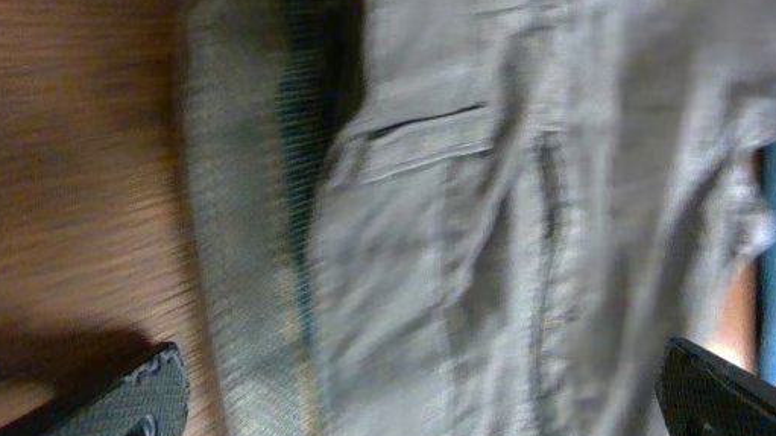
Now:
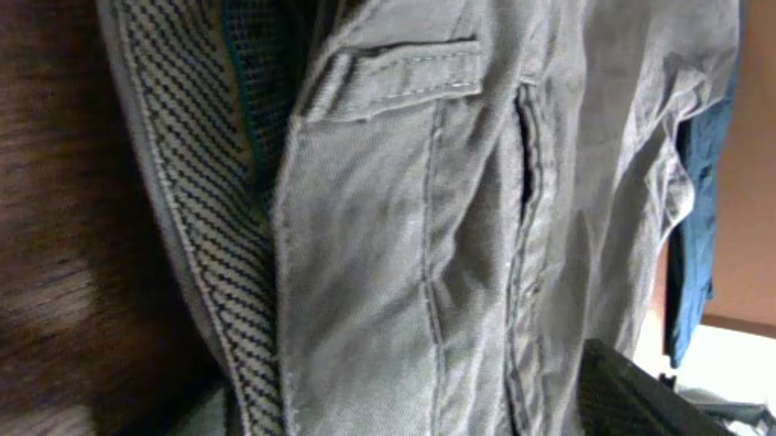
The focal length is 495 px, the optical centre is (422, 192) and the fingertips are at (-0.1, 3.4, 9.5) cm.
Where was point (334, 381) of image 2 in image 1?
[357, 381]
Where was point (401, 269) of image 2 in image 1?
[418, 295]
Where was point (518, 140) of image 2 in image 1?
[540, 183]
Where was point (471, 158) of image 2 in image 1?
[481, 203]
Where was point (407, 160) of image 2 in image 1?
[420, 207]
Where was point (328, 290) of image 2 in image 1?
[354, 310]
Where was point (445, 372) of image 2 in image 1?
[459, 384]
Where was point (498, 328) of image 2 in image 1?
[514, 350]
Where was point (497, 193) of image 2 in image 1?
[511, 231]
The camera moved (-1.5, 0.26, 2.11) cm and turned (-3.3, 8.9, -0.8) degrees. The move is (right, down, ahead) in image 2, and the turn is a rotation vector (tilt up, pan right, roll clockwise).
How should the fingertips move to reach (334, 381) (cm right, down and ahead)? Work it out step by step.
Match in image 1: (357, 381)
Lens distortion: small
Corrected for the turn = (357, 381) rotated by (3.3, -8.9, 0.8) degrees = (276, 353)
Parallax in x = 276 - 334 = -58 px
Pixels from centre = 276 - 422 = -146 px
Depth = (focal length × move right - pixels from centre × move ahead) / parallax = (495 × (-1.5) - (-146) × 2.11) / (-58) = (-742.5 - (-308.06)) / (-58) = -434.44 / (-58) = 7.5 cm
Right of the camera = (x - centre x) × depth / focal length = (334 - 422) × 7.5 / 495 = -1.3 cm
Down from the camera = (y - centre y) × depth / focal length = (381 - 192) × 7.5 / 495 = 2.9 cm
From the fingertips = (right, down, depth) - fingertips = (-1.3, 2.9, 7.5) - (-0.1, 3.4, 9.5) = (-1.2, -0.5, -2.0) cm
Between the fingers? maybe
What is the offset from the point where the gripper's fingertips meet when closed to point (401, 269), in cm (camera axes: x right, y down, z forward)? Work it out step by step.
Match in image 1: (418, 295)
Lens distortion: small
Corrected for the turn = (418, 295) rotated by (3.3, -8.9, 0.8) degrees = (340, 266)
Parallax in x = 340 - 401 = -61 px
Pixels from centre = 340 - 422 = -82 px
Depth = (focal length × move right - pixels from centre × move ahead) / parallax = (495 × (-1.5) - (-82) × 2.11) / (-61) = (-742.5 - (-173.02)) / (-61) = -569.48 / (-61) = 9.3 cm
Right of the camera = (x - centre x) × depth / focal length = (401 - 422) × 9.3 / 495 = -0.4 cm
Down from the camera = (y - centre y) × depth / focal length = (269 - 192) × 9.3 / 495 = 1.4 cm
From the fingertips = (right, down, depth) - fingertips = (-0.4, 1.4, 9.3) - (-0.1, 3.4, 9.5) = (-0.3, -2.0, -0.2) cm
Between the fingers? no
